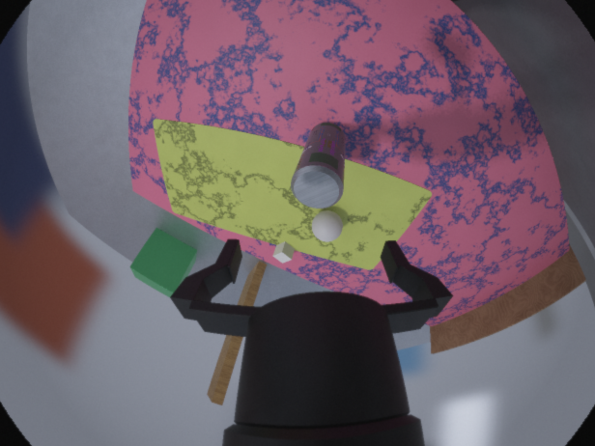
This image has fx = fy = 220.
Question: What's the camera's distance to the ball at (326, 226)?
Answer: Somewhere near 14.3 inches.

Question: Please tell me the depth of the can at (321, 167) as seen from the camera.
Answer: Looks like 7.6 inches.

Question: which is nearer, the block at (283, 252) or the spot at pixel (209, 251)
Answer: Should be the block at (283, 252).

Question: Would you say the spot at pixel (245, 144) is behind the spot at pixel (325, 37), depth-wise, from the camera's view? (Y/N)
Answer: Y.

Question: How far is it from the block at (283, 252) over to the can at (321, 167)?
Answer: 12.2 inches or so.

Question: Depth of the spot at pixel (163, 145) from the viewer?
Answer: It's 14.1 inches away.

Question: How far does the camera sit from the spot at pixel (408, 176)?
Answer: That's 12.4 inches.

